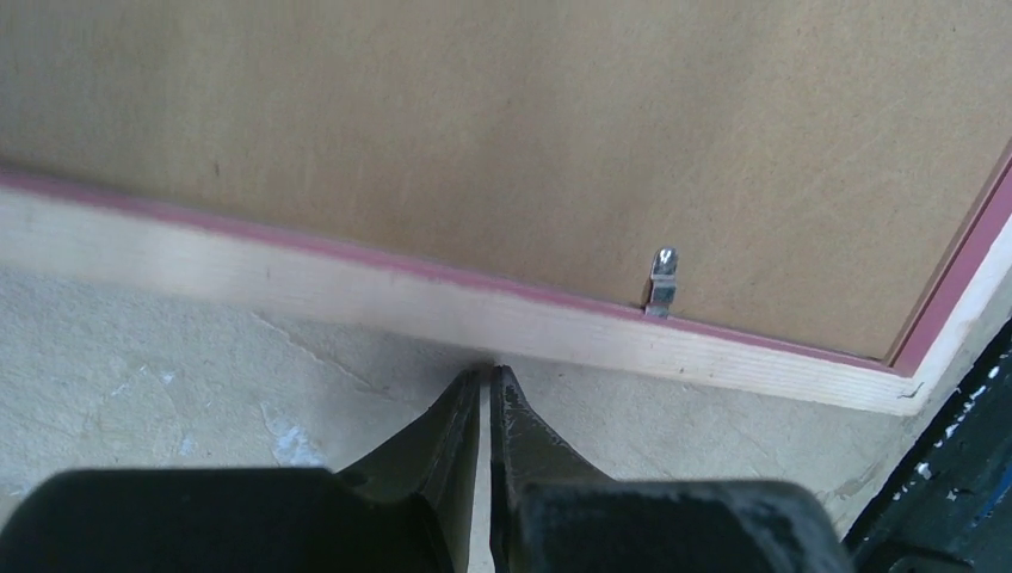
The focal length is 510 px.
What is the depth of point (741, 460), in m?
0.198
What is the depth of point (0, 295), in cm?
10.9
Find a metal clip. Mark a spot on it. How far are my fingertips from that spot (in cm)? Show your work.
Where the fingertips would meet: at (486, 378), depth ≈ 14.8 cm
Metal clip: at (662, 281), depth ≈ 15.2 cm
Forward = object depth - fingertip depth = 15.2 - 14.8 = 0.4 cm
Right of the fingertips ≈ 5.2 cm
Down from the fingertips ≈ -2.8 cm
Straight-line distance = sqrt(forward^2 + right^2 + down^2) = sqrt(0.4^2 + 5.2^2 + (-2.8)^2) = 5.9 cm
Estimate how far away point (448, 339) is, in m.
0.139
